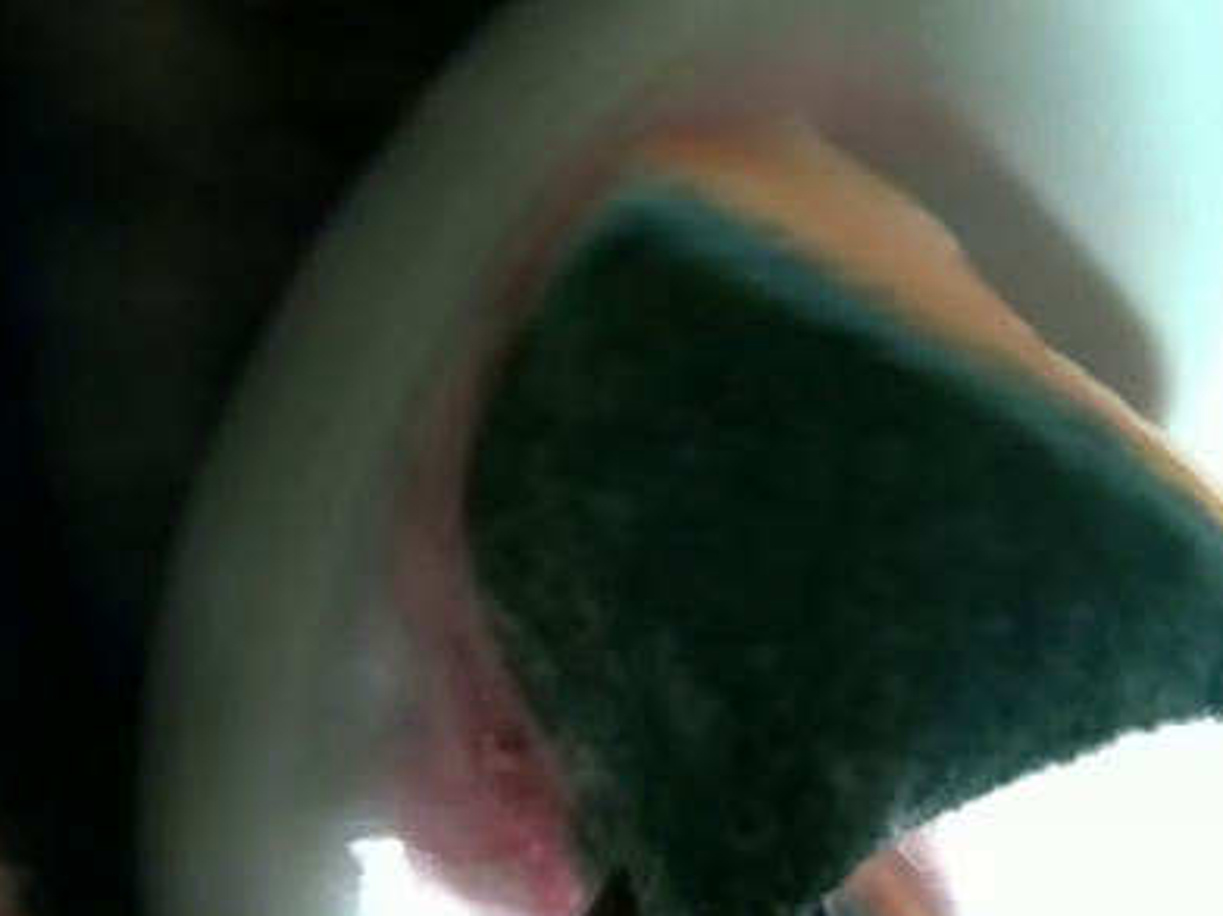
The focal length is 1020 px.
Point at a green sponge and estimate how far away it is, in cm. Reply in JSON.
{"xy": [858, 589], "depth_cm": 8.3}
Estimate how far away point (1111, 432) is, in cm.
9.9
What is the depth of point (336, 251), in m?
0.084
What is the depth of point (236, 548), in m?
0.090
